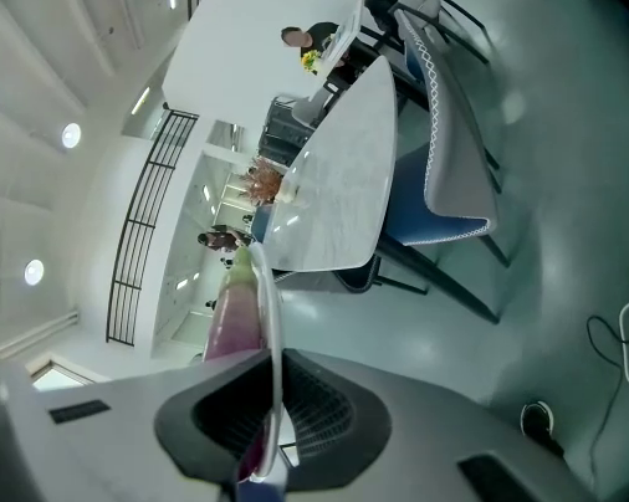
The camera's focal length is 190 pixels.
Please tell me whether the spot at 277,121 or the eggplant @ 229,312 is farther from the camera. The spot at 277,121 is the more distant one.
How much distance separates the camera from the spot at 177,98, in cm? The camera is 314.8 cm from the spot at 177,98.
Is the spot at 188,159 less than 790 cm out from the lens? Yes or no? yes
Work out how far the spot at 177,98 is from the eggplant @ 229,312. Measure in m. I get 5.848 m.
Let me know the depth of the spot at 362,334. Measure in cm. 125.5 cm.
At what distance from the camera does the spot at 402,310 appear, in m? Maybe 1.044 m.
